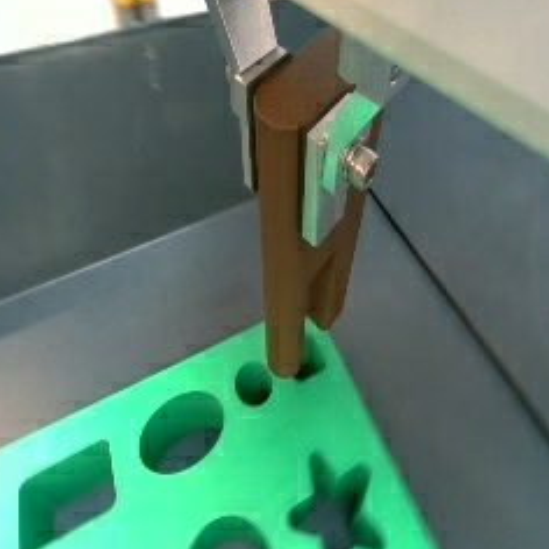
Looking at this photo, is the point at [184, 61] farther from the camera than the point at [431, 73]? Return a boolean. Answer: true
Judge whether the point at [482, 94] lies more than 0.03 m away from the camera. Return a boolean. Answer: true
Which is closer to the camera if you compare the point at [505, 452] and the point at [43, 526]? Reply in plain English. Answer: In this photo, of the point at [505, 452] and the point at [43, 526], the one closer to the camera is the point at [43, 526].
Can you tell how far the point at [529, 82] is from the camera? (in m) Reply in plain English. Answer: The distance from the camera to the point at [529, 82] is 0.060 m.
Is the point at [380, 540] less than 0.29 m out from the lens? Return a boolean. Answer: true
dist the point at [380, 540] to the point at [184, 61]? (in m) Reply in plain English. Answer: The real-world distance between the point at [380, 540] and the point at [184, 61] is approximately 0.318 m.
